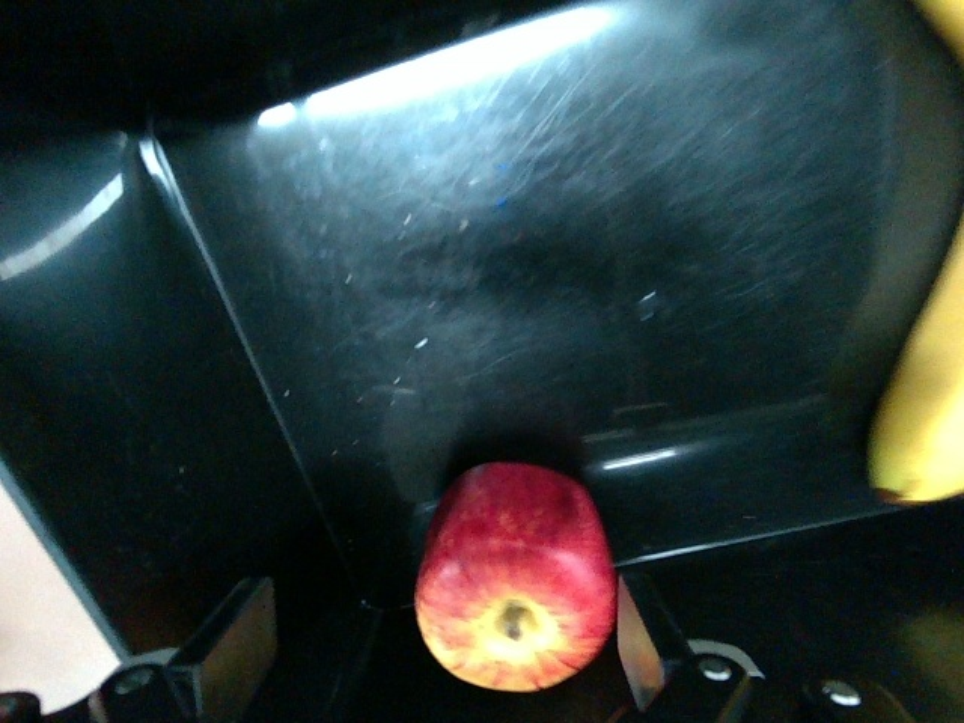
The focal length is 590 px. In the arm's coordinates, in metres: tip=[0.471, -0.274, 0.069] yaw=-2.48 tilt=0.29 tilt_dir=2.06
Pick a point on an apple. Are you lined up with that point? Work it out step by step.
Apple: at (515, 577)
Spot straight below the gripper: (456, 545)
Gap right in the image ≈ 0.019 m
Gap up in the image ≈ -0.006 m
Image right, in the arm's axes = (cos(yaw), sin(yaw)) = (cos(-2.48), sin(-2.48)) = (-0.789, -0.614)
Image up, in the arm's axes = (-sin(yaw), cos(yaw)) = (0.614, -0.789)
Move = gap right × image right + gap up × image up = 0.019 × (-0.789, -0.614) + (-0.006) × (0.614, -0.789) = (-0.019, -0.007) m
Goal = tip + move = (0.471, -0.274) + (-0.019, -0.007) = (0.452, -0.281) m
Length of the move = √((-0.019)² + (-0.007)²) = 0.02025 m
Lined up (within 0.02 m)? 0.02025 ≥ 0.02, so no
